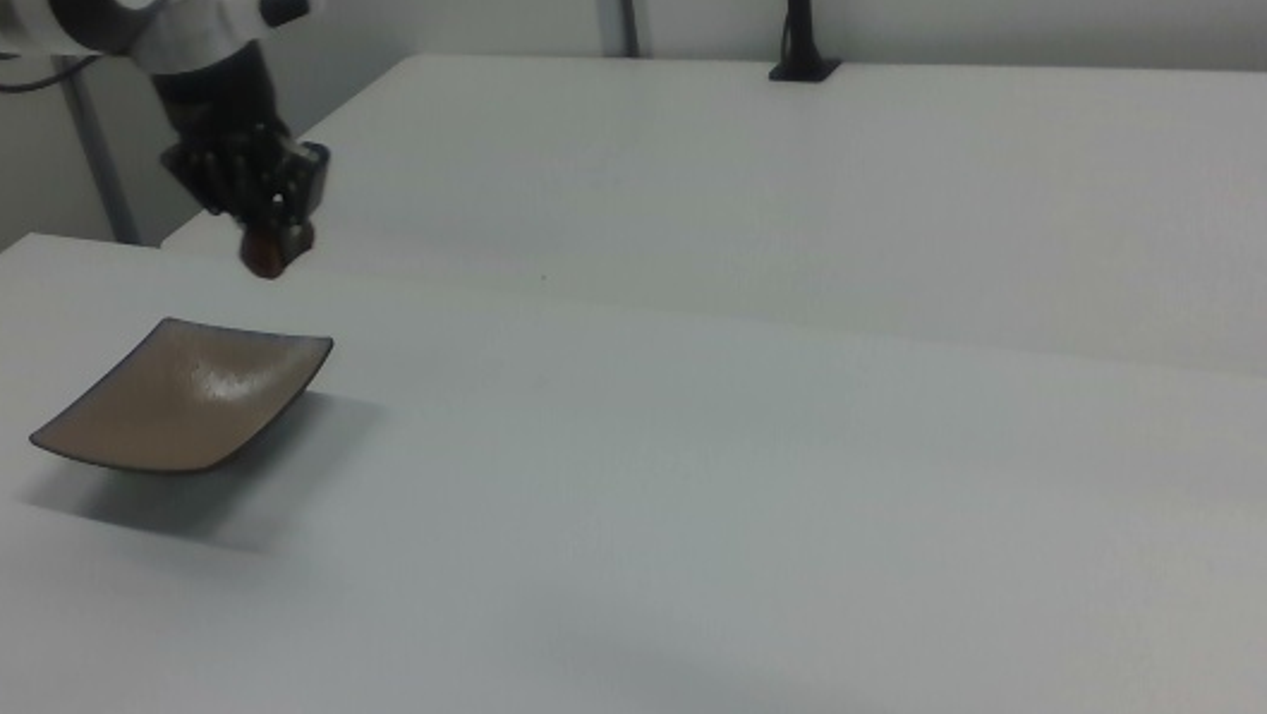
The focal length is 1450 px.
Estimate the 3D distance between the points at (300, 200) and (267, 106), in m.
0.070
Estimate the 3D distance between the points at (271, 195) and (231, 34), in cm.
13.1
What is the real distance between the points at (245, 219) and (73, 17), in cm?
26.9
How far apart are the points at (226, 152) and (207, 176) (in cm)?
4.9
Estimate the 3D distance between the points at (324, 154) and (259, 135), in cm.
4.5
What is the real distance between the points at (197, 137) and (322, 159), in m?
0.085
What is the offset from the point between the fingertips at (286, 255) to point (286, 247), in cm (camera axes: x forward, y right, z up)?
-2.4, 0.4, 0.3
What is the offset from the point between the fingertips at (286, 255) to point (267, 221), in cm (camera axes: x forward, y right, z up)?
-0.7, -1.3, 2.4
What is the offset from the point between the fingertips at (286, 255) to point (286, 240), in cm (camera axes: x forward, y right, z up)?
-2.9, 0.4, 0.8
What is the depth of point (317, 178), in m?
1.007
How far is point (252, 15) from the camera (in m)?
0.925
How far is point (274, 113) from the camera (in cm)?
98.2
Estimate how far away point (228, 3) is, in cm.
91.1
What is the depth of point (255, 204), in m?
1.057
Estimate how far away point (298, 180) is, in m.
0.995
